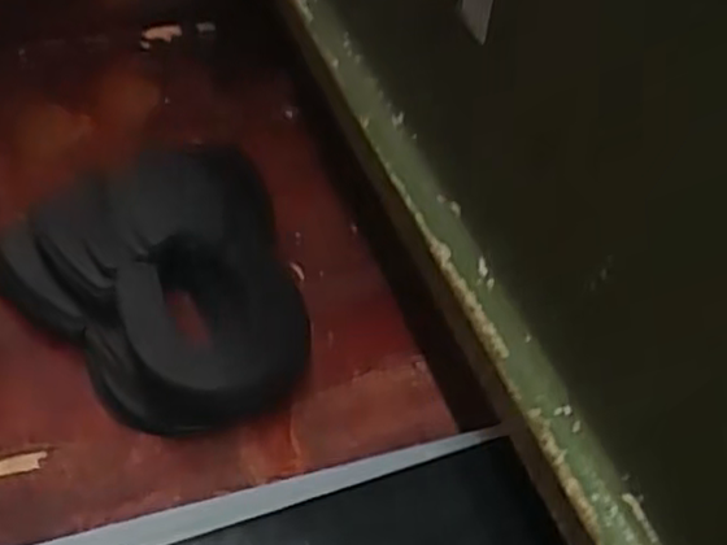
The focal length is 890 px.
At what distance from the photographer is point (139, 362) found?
450mm

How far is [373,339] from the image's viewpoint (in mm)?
515

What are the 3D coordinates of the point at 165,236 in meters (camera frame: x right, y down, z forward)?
(-0.113, -0.020, 0.506)

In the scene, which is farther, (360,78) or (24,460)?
(360,78)

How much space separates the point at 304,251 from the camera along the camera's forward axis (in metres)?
0.557

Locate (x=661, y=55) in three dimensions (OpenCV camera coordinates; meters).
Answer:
(0.133, -0.097, 0.397)

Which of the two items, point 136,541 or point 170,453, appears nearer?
point 136,541

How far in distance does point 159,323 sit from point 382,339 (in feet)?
0.421

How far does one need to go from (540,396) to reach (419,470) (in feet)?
0.260

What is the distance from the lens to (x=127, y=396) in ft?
1.511

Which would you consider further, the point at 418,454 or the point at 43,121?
the point at 43,121

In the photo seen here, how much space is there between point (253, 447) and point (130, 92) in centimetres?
31.6

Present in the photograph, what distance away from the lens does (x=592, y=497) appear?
34.5 cm

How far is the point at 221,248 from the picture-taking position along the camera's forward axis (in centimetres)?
49.7

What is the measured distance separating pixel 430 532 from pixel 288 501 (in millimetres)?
66

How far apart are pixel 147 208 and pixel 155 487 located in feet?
0.579

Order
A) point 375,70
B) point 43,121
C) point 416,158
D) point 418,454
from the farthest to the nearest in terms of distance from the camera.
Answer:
point 43,121 > point 375,70 > point 416,158 > point 418,454

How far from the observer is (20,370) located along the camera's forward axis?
0.484 meters

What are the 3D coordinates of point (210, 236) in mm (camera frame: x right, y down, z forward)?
(-87, -20, 505)

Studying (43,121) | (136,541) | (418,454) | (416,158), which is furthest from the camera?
(43,121)

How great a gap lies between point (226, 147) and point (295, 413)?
0.196 meters

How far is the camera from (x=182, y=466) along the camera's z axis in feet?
1.473

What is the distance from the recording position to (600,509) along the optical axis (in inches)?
13.50
